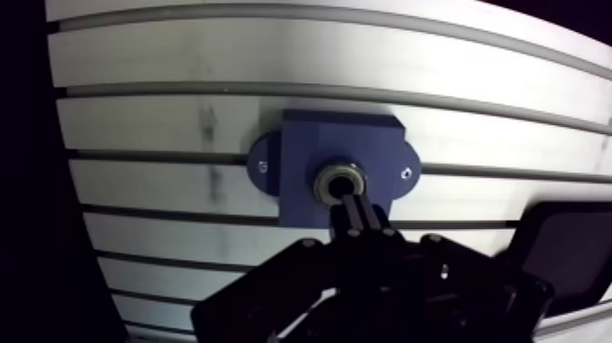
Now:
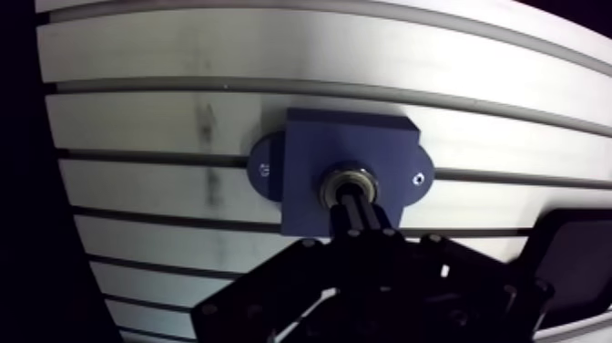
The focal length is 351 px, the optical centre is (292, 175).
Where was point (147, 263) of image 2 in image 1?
[152, 257]
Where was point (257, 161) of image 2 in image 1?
[256, 158]
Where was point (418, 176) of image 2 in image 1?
[406, 171]
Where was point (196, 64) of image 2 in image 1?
[198, 69]
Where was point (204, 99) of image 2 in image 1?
[206, 102]
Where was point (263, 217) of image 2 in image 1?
[262, 211]
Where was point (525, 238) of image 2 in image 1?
[512, 230]
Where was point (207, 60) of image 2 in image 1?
[208, 66]
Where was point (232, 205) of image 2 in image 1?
[233, 200]
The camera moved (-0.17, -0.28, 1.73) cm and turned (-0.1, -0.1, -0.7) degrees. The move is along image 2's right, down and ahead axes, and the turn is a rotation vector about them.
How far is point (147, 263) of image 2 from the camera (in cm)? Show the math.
In image 1: (152, 257)
Lens distortion: too large to triangulate
Depth ≈ 27.2 cm
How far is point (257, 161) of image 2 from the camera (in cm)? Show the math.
In image 1: (256, 158)
Lens distortion: small
Without the rotation = (256, 158) rotated by (0.1, 0.1, 0.7) degrees = (257, 157)
Parallax in y = 157 − 161 = -4 px, too small to triangulate
Depth ≈ 21.0 cm
